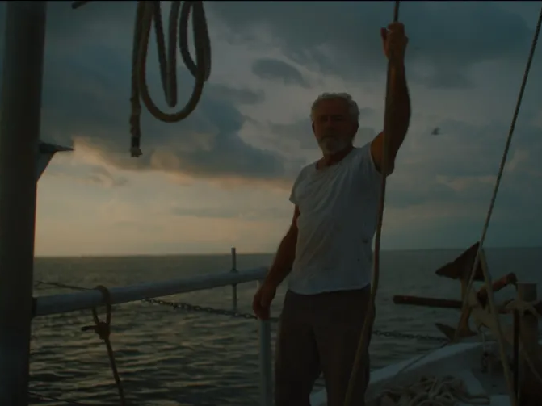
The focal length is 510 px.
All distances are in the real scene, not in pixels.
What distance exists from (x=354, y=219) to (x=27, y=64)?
1211mm

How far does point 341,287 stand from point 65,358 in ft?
50.5

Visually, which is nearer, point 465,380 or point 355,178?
point 355,178

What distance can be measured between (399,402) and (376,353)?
36.3 ft

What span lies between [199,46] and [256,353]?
14.3 m

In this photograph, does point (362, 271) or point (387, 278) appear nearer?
point (362, 271)

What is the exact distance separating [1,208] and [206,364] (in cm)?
1324

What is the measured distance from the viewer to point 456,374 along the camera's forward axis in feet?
14.1

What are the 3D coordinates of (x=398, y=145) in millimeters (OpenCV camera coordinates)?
(452, -202, 1776)

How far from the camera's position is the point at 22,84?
149 cm

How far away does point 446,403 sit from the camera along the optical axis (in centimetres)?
342

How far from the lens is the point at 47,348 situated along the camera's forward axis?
17771 mm

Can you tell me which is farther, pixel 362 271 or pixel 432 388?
pixel 432 388

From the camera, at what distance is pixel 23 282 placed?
1.50 m

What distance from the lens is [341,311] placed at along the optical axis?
2009 millimetres

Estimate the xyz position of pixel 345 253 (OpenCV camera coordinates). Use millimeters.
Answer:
(298, 202, 2019)

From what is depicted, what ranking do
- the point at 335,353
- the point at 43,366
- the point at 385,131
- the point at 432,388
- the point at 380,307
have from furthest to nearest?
the point at 380,307, the point at 43,366, the point at 432,388, the point at 335,353, the point at 385,131

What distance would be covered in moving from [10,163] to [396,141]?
118 centimetres

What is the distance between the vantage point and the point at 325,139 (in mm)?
2169

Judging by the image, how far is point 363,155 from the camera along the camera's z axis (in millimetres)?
1993

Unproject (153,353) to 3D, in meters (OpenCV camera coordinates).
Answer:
(-3.54, 4.61, 16.21)

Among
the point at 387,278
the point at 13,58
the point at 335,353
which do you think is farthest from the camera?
the point at 387,278

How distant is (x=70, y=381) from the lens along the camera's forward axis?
12394 mm
